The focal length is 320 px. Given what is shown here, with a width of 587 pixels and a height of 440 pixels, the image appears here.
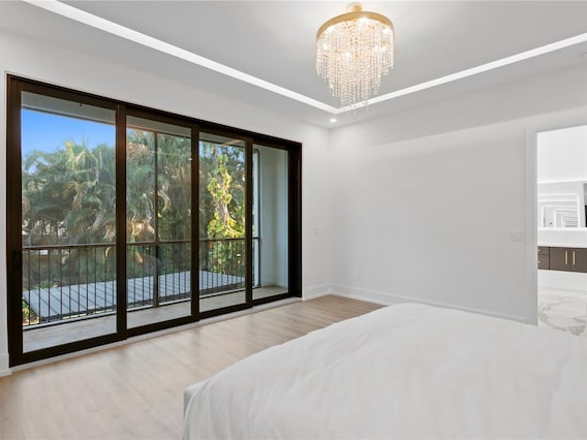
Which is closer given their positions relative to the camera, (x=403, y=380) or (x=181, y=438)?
(x=403, y=380)

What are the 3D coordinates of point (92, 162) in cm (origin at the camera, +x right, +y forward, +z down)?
(-203, 331, -58)

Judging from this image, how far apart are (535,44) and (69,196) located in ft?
15.3

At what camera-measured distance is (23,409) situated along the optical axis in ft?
7.34

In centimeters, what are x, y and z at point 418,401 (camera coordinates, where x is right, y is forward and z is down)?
(43, 109, 62)

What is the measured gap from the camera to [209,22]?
8.84ft

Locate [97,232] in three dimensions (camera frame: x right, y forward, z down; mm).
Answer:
(-2003, 3354, 132)

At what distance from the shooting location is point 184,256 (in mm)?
3985

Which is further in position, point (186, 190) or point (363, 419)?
point (186, 190)

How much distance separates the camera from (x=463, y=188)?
4.14m

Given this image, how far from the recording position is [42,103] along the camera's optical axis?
3.04 metres

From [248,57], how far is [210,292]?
2.93 metres

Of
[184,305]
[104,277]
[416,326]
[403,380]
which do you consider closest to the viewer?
[403,380]

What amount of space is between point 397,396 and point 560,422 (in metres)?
0.49

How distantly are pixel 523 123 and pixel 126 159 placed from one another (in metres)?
4.45

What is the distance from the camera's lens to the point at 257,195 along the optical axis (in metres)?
4.96

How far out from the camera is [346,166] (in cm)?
545

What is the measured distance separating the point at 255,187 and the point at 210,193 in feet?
2.74

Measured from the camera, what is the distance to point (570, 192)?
5.09m

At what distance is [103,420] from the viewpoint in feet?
6.89

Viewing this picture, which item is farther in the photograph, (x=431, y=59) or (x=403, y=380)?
(x=431, y=59)

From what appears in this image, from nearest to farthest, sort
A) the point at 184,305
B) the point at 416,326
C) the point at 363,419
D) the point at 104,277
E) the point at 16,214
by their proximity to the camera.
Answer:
the point at 363,419 < the point at 416,326 < the point at 16,214 < the point at 104,277 < the point at 184,305

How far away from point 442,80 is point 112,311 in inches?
178
